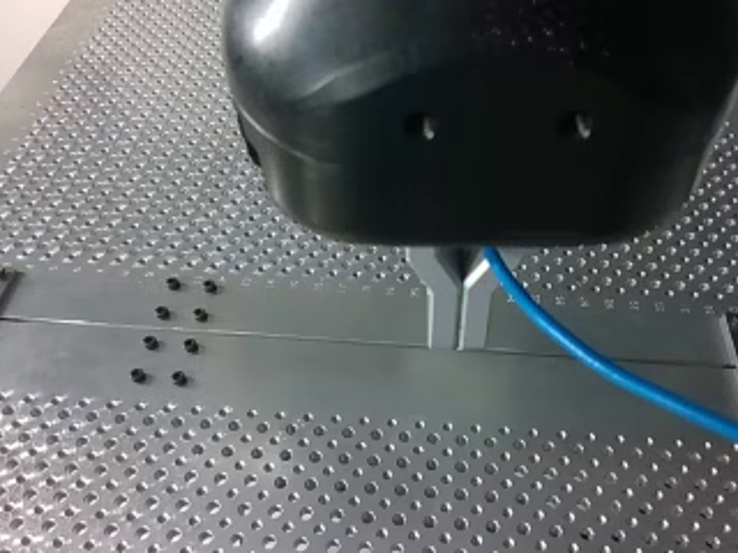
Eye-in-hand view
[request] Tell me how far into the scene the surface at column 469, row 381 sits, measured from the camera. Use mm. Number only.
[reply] 515
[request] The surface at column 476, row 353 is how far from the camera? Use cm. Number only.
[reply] 53.2
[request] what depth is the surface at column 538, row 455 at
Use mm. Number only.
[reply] 473
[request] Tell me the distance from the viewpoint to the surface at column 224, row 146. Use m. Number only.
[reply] 0.707
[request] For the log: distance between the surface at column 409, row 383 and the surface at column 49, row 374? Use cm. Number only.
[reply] 26.4
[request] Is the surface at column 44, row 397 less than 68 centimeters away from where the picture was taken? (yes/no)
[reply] Yes.
